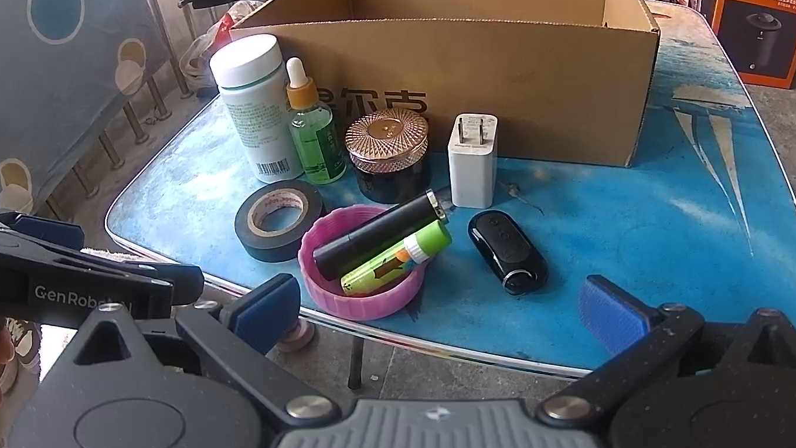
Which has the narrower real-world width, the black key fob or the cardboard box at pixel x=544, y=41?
The black key fob
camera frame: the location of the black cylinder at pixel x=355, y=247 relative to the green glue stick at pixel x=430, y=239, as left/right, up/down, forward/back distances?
1.7 in left; 0.3 in down; 0.6 in forward
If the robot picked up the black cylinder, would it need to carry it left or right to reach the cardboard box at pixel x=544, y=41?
Right
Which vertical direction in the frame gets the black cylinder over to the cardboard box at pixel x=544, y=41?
Up
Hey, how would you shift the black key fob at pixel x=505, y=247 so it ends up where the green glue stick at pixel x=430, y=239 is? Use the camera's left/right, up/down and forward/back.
1.7 in left; 0.3 in up; 0.9 in back
